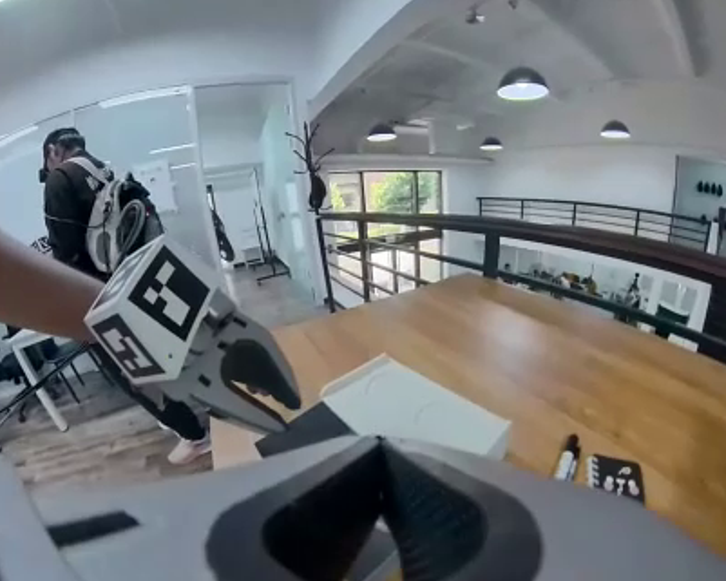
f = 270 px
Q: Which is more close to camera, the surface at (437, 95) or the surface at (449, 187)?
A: the surface at (437, 95)
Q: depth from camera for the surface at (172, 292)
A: 0.18 m
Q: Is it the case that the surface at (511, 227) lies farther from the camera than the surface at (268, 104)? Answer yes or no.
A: no
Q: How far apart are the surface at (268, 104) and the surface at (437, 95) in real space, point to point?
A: 3.91 m
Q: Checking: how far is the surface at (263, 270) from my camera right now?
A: 4.62 m
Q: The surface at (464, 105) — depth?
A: 5.03 m
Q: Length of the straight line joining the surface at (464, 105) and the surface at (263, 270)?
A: 5.28 m
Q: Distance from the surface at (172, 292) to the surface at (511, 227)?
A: 1.14 m
